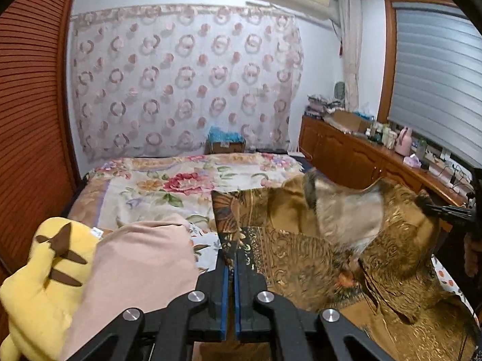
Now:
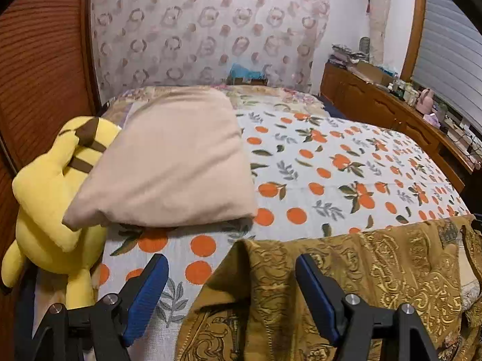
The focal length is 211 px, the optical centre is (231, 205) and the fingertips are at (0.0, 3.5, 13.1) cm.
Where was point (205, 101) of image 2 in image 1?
[164, 250]
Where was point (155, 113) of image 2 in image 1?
[117, 267]
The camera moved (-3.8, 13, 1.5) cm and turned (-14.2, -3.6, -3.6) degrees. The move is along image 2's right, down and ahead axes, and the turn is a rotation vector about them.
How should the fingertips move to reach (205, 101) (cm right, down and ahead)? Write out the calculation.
Match in image 1: (164, 250)
Lens distortion: too large to triangulate
Depth by eye ≈ 26.4 cm
Right of the camera ≈ -3.6 cm
Down from the camera ≈ -14.5 cm
From the fingertips = (right, down, depth) − fingertips = (-3.6, -14.5, 26.4) − (0.0, 3.5, 13.1) = (-3.6, -18.0, 13.3) cm
Between the fingers? no
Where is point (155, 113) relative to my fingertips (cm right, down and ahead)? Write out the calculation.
Match in image 1: (117, 267)
Lens distortion: too large to triangulate
Depth by eye ≈ 24.4 cm
Right of the camera ≈ -10.0 cm
Down from the camera ≈ -12.1 cm
From the fingertips = (right, down, depth) − fingertips = (-10.0, -12.1, 24.4) − (0.0, 3.5, 13.1) = (-10.0, -15.6, 11.3) cm
Between the fingers? no
